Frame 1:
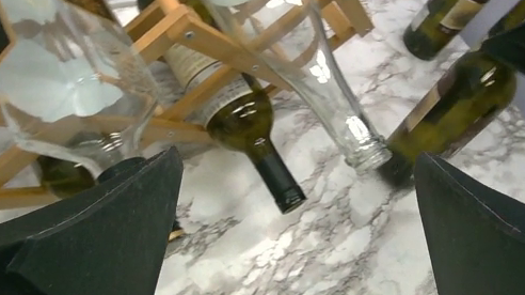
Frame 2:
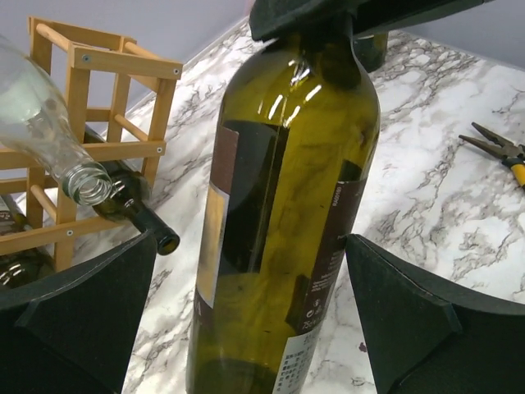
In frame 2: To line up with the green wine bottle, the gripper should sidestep left.
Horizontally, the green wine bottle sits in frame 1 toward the right.
